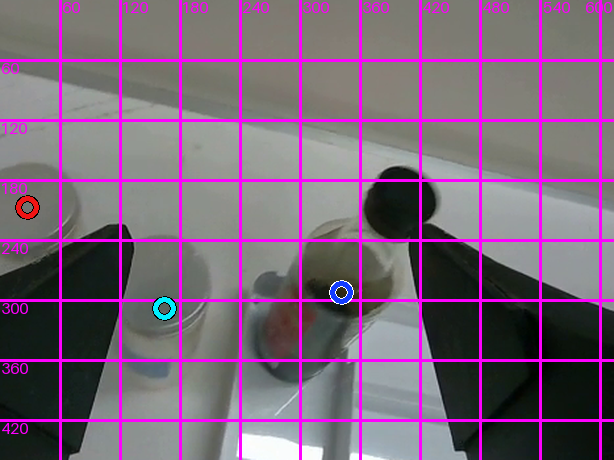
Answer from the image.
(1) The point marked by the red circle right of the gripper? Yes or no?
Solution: no
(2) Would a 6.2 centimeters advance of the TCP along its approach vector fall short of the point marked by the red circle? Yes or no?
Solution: yes
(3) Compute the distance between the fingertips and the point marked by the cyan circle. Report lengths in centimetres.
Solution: ~15.9 centimeters
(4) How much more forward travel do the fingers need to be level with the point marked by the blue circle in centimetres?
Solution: ~5.3 centimeters
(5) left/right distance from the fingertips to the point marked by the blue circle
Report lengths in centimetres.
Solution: right by 3.7 centimeters
